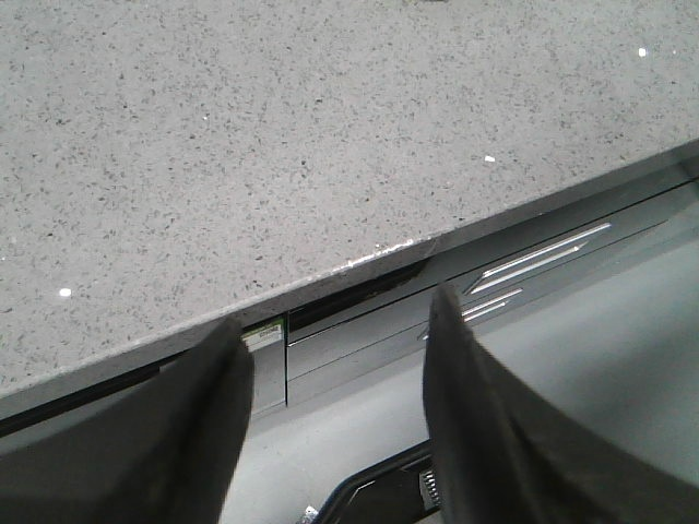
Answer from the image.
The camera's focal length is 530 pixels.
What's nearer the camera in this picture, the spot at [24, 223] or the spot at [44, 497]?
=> The spot at [44, 497]
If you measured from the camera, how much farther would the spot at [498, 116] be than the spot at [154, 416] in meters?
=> 0.236m
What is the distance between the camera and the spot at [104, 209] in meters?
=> 0.267m
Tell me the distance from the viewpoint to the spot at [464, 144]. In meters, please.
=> 0.305m
